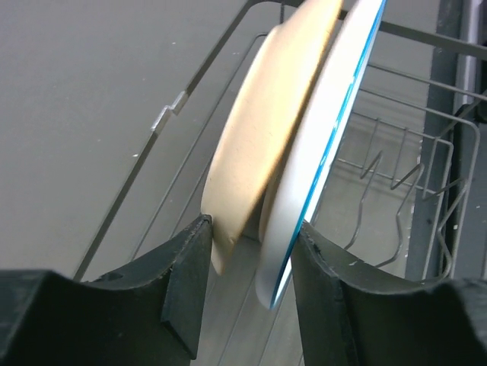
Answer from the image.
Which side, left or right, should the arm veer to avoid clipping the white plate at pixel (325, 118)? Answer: left
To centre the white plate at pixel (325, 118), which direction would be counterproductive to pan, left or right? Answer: left
